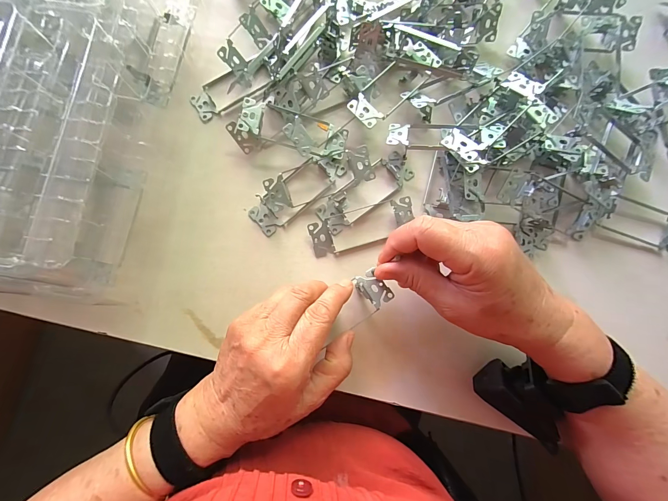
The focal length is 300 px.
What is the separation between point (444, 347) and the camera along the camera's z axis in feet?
0.936

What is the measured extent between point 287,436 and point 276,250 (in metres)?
0.169

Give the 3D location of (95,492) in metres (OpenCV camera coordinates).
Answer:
(-0.169, 0.172, 0.214)

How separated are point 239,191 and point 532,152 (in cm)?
30.9

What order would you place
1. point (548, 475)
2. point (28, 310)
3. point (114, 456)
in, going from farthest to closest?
point (548, 475)
point (28, 310)
point (114, 456)

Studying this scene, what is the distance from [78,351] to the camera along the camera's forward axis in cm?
106.7

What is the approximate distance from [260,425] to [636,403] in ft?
0.874

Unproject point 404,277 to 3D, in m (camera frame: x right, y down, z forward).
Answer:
(0.054, 0.020, 0.232)

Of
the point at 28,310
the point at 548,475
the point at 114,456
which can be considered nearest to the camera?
the point at 114,456

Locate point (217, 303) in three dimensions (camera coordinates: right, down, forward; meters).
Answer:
(-0.115, 0.052, 0.295)

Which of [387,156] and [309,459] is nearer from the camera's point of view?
[309,459]

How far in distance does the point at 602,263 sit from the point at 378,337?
0.771 ft

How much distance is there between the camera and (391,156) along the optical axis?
1.032ft

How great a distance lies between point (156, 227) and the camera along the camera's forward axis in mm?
298

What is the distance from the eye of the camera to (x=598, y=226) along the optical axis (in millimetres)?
301

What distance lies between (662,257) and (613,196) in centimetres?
8.3

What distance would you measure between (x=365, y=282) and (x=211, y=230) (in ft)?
0.537

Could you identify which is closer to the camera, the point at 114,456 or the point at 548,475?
the point at 114,456

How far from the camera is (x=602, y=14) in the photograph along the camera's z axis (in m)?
0.313

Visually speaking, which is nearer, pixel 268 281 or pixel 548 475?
pixel 268 281

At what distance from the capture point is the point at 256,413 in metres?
0.217

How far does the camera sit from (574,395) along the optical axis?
8.68 inches

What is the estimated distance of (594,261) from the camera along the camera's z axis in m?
0.301
